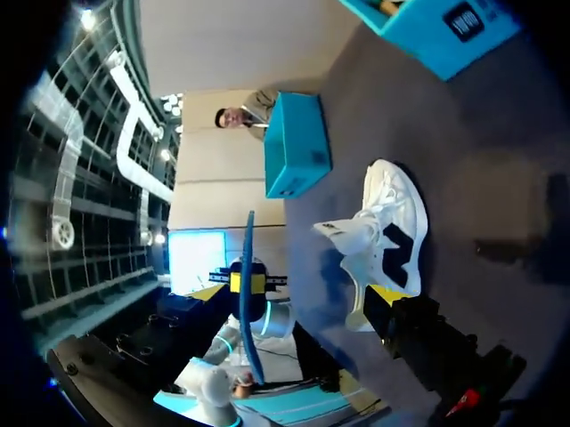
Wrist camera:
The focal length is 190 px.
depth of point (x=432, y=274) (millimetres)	235
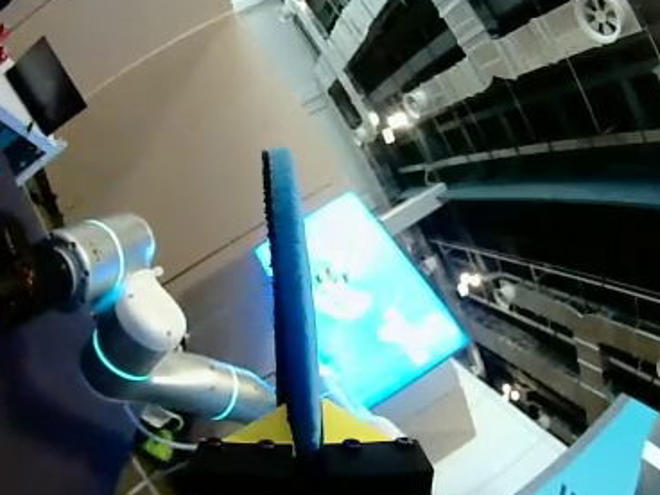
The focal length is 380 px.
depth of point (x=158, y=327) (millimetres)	419
